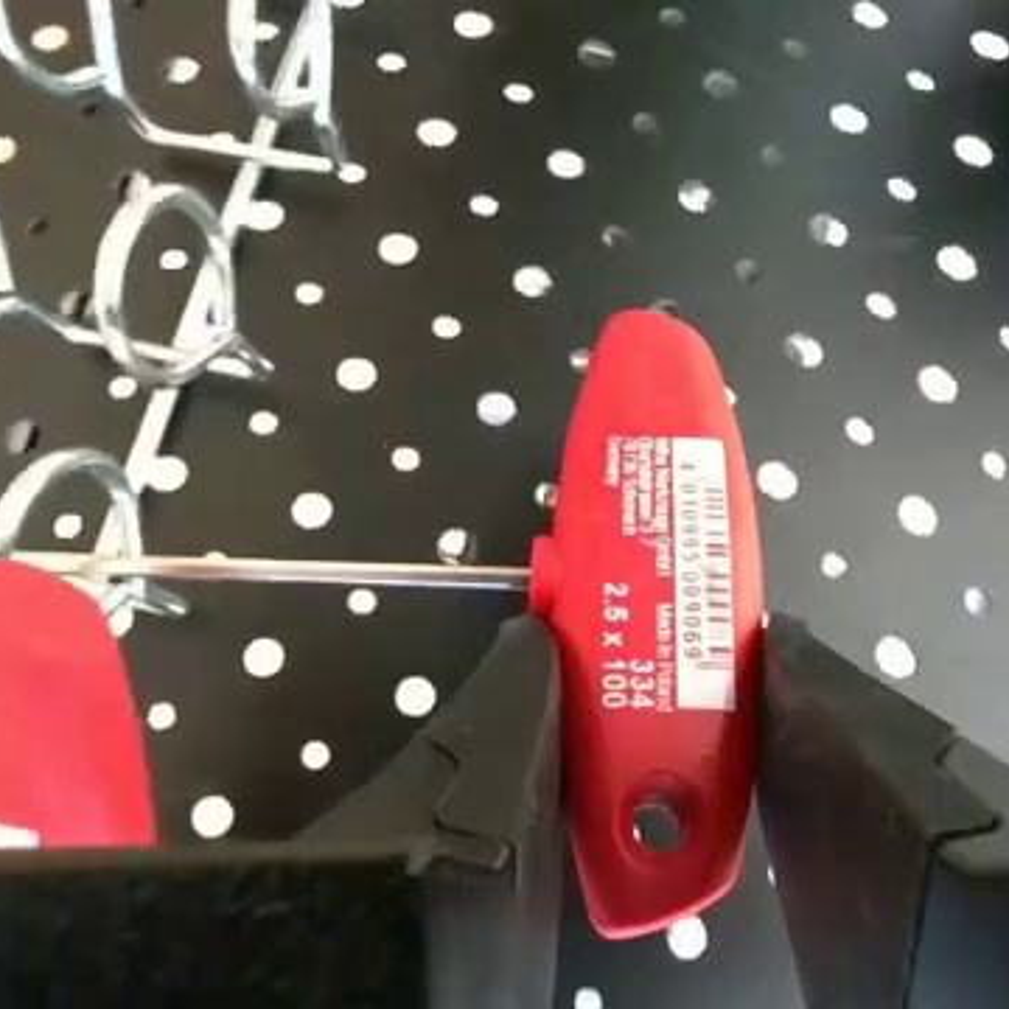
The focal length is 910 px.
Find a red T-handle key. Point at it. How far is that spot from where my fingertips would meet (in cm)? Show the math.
Where the fingertips would meet: at (665, 662), depth: about 10.9 cm
Red T-handle key: at (648, 646), depth: about 9.6 cm
Ahead = object depth - fingertip depth = 9.6 - 10.9 = -1.3 cm
Right of the fingertips: about -0.3 cm
Down from the fingertips: about -0.4 cm
Straight-line distance = sqrt(ahead^2 + right^2 + down^2) = sqrt((-1.3)^2 + (-0.3)^2 + (-0.4)^2) = 1.4 cm
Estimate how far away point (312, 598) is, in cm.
15.3
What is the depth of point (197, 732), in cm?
14.6
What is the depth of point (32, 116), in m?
0.170
